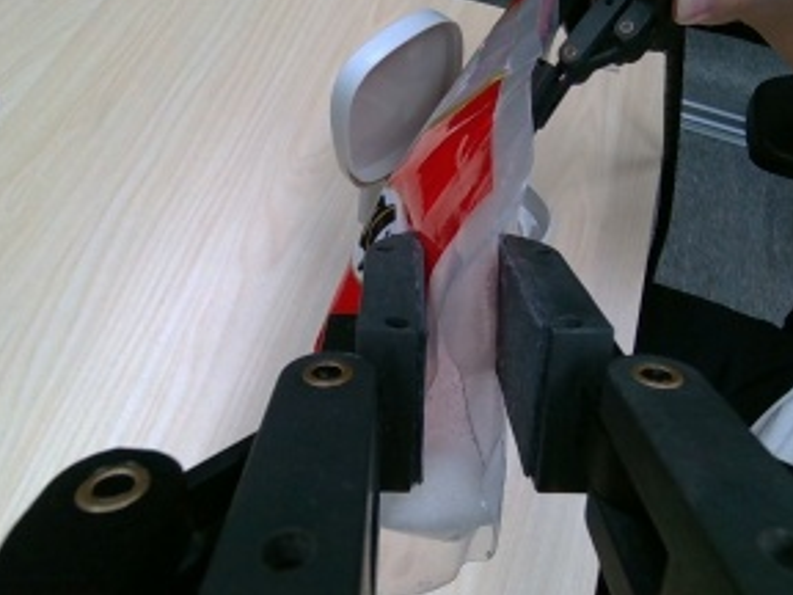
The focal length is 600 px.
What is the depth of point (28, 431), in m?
0.342
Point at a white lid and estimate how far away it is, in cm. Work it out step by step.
Position in the image: (395, 78)
Endpoints: (339, 159), (440, 14)
Apparent span = √((440 − 339)² + (159 − 14)²) = 177 px
Real span ≈ 7.6 cm
Depth = focal length × real span ÷ apparent span = 600 × 7.6 ÷ 177 = 25.8 cm
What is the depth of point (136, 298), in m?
0.382
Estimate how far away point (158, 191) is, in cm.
41.8
